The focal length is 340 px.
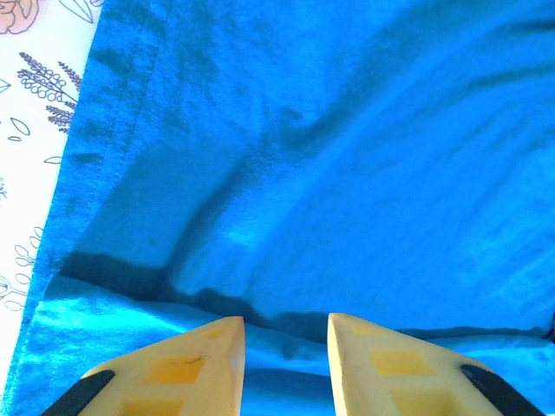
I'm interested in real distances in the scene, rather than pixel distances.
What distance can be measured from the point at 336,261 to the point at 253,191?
63 millimetres

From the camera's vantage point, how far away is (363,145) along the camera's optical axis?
0.558ft

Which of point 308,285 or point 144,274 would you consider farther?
point 308,285

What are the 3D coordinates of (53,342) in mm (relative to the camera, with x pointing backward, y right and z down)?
(-129, -88, 52)

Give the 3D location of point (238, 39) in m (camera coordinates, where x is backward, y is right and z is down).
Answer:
(-0.136, -0.017, -0.069)

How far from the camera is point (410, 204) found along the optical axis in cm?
19.5

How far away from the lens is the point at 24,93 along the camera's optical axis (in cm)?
11.2

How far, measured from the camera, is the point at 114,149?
0.126 metres

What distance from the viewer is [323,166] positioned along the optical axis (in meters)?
0.161

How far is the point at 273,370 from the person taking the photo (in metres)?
0.187

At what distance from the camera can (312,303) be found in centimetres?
18.4

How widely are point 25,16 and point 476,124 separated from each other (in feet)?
0.728

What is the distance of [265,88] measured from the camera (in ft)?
0.478

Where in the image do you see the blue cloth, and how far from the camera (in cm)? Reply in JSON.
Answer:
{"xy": [347, 156], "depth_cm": 16.7}

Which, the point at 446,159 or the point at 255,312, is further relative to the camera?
the point at 446,159

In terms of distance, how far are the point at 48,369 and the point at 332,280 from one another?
0.133 meters

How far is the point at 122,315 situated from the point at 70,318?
18 millimetres

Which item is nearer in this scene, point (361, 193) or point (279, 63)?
point (279, 63)
